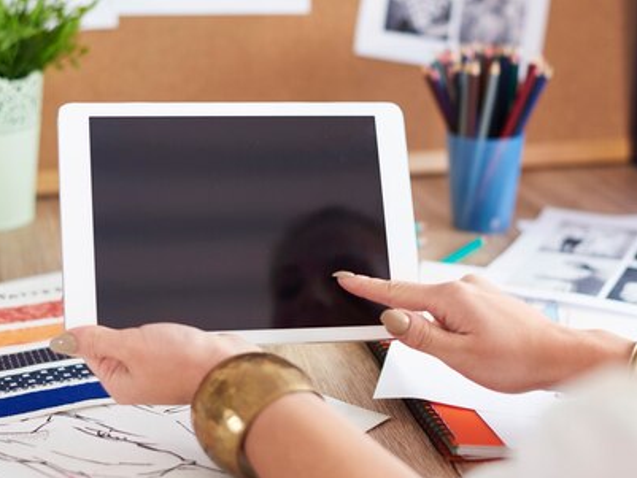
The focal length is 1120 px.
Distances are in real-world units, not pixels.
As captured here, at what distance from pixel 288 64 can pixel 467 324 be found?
0.56 metres

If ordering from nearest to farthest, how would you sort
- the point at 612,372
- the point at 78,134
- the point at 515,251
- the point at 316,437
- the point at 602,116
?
1. the point at 612,372
2. the point at 316,437
3. the point at 78,134
4. the point at 515,251
5. the point at 602,116

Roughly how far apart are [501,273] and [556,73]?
0.40 meters

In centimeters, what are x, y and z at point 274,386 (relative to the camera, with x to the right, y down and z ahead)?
(-2, 8, 61)

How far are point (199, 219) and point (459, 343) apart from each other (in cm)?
20

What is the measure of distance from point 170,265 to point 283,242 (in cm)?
8

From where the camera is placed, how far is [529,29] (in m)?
1.26

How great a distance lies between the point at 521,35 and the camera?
1.26 m

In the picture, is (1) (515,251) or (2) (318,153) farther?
(1) (515,251)

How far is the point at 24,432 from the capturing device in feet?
2.31

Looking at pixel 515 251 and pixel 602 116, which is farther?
pixel 602 116

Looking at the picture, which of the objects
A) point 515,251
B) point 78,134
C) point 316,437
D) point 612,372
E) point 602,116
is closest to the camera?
point 612,372

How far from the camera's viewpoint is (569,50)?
4.25 feet

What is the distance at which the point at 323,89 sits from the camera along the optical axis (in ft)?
4.04

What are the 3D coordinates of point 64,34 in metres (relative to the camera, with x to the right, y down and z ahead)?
(-0.24, -0.19, 1.04)

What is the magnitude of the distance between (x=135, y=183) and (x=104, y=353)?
0.44 ft

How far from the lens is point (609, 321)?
891 mm

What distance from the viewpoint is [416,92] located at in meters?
1.26

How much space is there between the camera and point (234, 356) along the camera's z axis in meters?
0.64

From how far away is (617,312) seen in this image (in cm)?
91

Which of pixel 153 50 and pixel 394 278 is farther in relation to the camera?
pixel 153 50

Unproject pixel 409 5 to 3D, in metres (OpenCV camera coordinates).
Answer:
(0.10, -0.26, 1.22)

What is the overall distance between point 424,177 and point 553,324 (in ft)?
1.85
